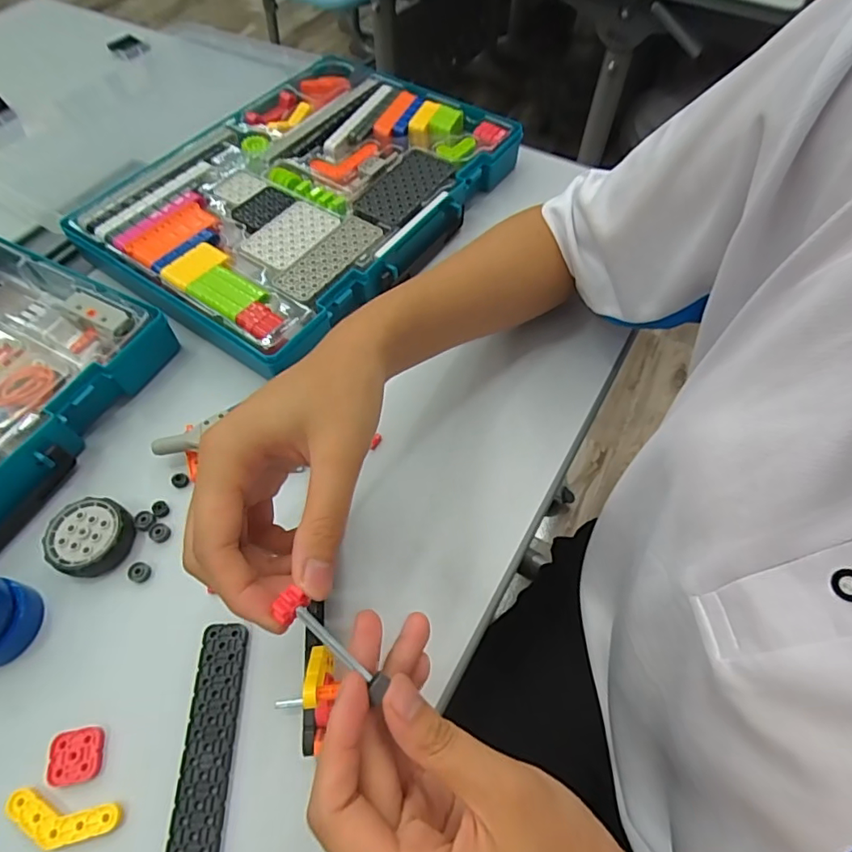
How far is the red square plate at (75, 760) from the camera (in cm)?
27.8
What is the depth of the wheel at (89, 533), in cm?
33.3
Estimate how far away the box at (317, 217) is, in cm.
48.8
